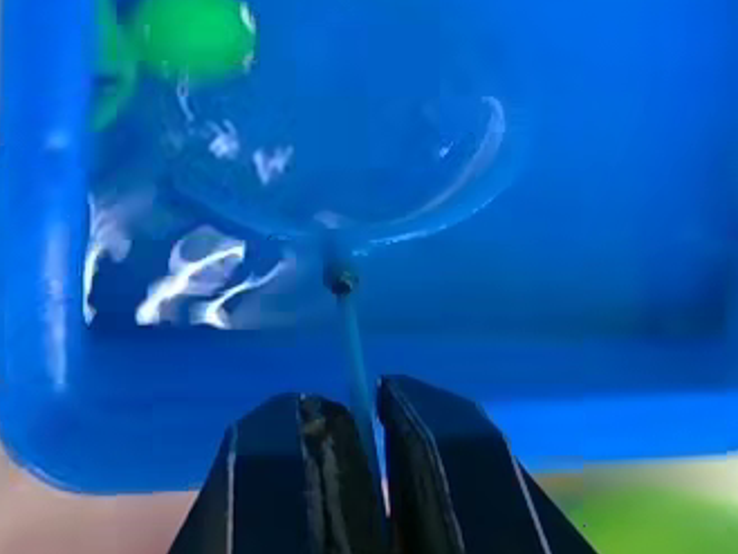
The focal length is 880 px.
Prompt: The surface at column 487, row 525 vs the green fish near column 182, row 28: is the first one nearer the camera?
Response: Yep

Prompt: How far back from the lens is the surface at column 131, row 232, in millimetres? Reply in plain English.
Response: The camera is separated from the surface at column 131, row 232 by 180 mm.

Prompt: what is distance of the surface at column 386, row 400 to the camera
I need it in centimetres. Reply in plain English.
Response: Looking through the camera, the surface at column 386, row 400 is about 8.2 cm away.

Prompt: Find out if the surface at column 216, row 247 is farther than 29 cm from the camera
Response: Nope

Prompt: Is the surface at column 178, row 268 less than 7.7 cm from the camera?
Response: Nope

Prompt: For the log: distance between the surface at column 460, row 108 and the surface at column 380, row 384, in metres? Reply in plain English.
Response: The distance separating the surface at column 460, row 108 and the surface at column 380, row 384 is roughly 0.133 m.

